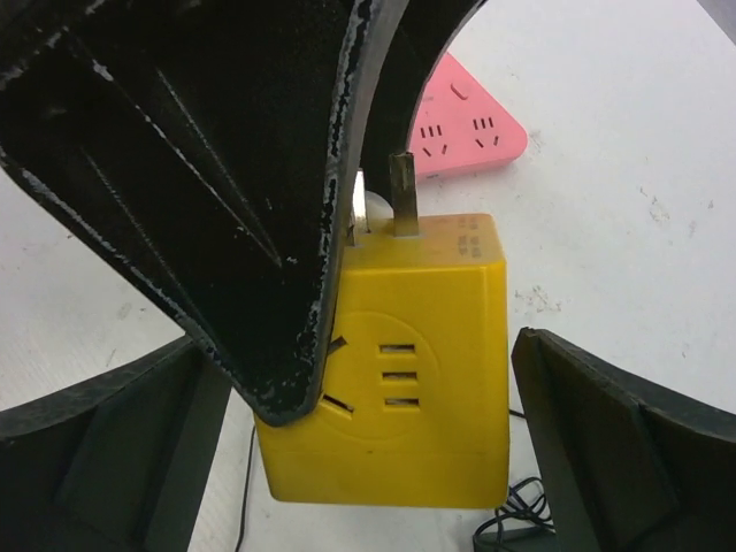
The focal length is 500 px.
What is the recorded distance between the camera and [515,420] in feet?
1.134

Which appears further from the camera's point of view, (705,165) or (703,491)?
(705,165)

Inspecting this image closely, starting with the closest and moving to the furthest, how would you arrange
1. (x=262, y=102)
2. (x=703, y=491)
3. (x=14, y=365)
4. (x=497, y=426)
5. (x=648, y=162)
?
(x=703, y=491), (x=262, y=102), (x=497, y=426), (x=14, y=365), (x=648, y=162)

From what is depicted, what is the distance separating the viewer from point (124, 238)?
90 millimetres

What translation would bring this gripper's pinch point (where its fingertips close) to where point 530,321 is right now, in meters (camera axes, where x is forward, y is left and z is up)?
(0.217, -0.119, -0.016)

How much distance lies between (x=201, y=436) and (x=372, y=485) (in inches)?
1.75

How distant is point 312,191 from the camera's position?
86mm

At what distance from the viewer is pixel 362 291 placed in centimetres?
9.9

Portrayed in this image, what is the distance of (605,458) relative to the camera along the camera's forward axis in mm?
89

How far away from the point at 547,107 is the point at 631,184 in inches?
3.80

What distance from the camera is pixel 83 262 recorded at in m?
0.328

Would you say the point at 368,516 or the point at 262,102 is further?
the point at 368,516

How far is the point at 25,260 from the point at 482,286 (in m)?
0.331

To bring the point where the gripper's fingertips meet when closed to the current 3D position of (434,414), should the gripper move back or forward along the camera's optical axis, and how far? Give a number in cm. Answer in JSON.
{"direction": "back", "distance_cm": 4.5}

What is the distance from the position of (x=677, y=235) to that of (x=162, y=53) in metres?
0.439

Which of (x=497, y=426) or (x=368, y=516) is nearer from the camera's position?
(x=497, y=426)

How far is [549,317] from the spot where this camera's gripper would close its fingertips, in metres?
0.258

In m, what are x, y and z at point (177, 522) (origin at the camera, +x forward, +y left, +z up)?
(0.111, 0.042, -0.055)

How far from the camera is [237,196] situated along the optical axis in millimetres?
88

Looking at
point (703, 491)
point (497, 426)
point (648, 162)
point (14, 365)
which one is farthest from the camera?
point (648, 162)

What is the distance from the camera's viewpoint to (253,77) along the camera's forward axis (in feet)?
0.265

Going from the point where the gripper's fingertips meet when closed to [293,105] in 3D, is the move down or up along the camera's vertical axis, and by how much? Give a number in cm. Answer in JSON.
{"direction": "up", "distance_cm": 4.6}

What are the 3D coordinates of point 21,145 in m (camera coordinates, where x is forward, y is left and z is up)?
(0.079, 0.055, 0.021)

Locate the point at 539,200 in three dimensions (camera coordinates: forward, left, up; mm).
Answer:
(395, -138, 60)

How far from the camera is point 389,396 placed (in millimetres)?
105

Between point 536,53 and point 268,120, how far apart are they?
42.3 centimetres

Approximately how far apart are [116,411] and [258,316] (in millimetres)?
29
